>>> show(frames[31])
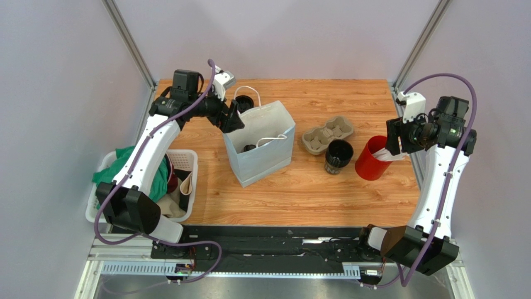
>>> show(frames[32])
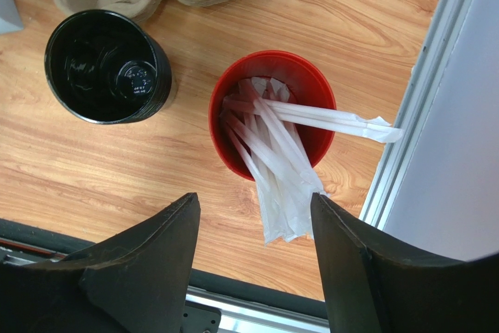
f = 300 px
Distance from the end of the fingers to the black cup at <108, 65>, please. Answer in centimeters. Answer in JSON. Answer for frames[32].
{"result_cm": 24.7}
